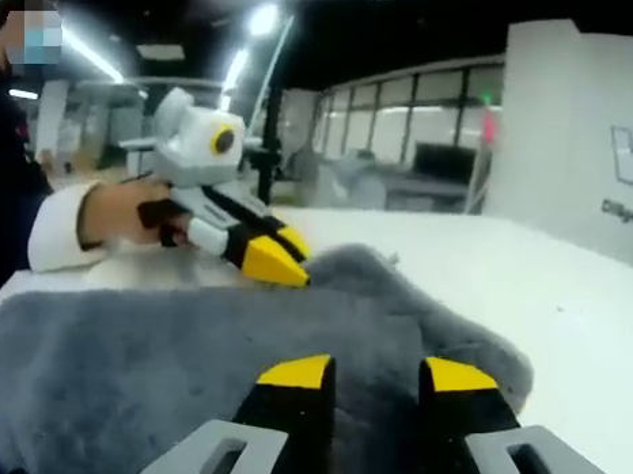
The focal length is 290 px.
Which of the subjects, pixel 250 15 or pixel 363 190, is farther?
pixel 363 190

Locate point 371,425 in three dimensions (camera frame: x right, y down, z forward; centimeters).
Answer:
(1.9, 8.0, 10.1)

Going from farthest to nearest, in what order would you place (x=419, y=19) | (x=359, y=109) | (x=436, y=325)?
(x=359, y=109) → (x=419, y=19) → (x=436, y=325)

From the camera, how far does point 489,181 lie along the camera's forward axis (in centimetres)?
227.1

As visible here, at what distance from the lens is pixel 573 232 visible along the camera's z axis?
1.670 metres

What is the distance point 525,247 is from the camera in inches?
19.42

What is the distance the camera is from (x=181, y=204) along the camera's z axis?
203mm

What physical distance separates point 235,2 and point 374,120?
4.774m

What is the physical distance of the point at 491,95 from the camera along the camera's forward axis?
275.7 cm

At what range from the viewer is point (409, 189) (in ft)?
7.218

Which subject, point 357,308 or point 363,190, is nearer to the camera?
point 357,308

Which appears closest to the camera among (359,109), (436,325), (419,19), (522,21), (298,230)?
(436,325)

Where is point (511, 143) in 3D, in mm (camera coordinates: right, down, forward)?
(1705, -846, 2038)

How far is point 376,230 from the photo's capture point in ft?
1.621

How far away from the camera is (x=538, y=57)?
1634 mm

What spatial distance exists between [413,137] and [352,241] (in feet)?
13.640

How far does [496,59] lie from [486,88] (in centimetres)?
43.7

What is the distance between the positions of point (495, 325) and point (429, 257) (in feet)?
0.589

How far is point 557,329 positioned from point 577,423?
137 millimetres

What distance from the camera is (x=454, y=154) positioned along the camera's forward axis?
300.4 cm

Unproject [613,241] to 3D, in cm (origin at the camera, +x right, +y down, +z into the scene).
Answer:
(227.0, 6.0, 133.8)

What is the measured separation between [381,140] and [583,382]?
4.990 meters

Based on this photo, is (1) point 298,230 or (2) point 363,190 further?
(2) point 363,190
